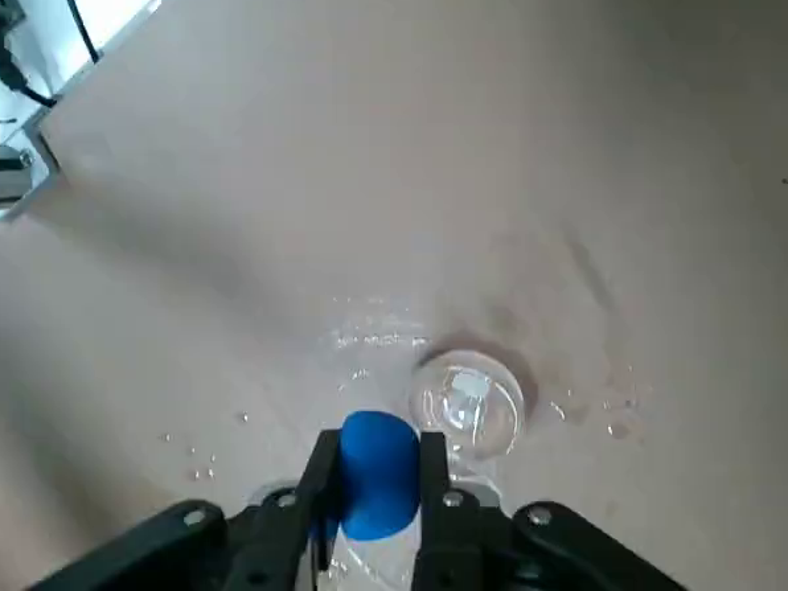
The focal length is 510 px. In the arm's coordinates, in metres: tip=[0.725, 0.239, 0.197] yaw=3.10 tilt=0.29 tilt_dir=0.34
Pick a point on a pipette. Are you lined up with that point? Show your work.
Pipette: pixel (376, 476)
Going straight down, the gripper lands at: (384, 455)
Gap right in the image ≈ 0.006 m
Gap up in the image ≈ 0.009 m, after correcting for the viewing angle (in raw pixels, the point is below the landing spot)
Image right, in the arm's axes = (cos(yaw), sin(yaw)) = (cos(3.10), sin(3.10)) = (-0.999, 0.042)
Image up, in the arm's axes = (-sin(yaw), cos(yaw)) = (-0.042, -0.999)
Move = gap right × image right + gap up × image up = 0.006 × (-0.999, 0.042) + 0.009 × (-0.042, -0.999) = (-0.006, -0.009) m
New position = tip + move = (0.725, 0.239) + (-0.006, -0.009) = (0.719, 0.230) m
Distance to move = √((-0.006)² + (-0.009)²) = 0.011 m
Lined up (within 0.02 m)? 0.011 < 0.02, so yes
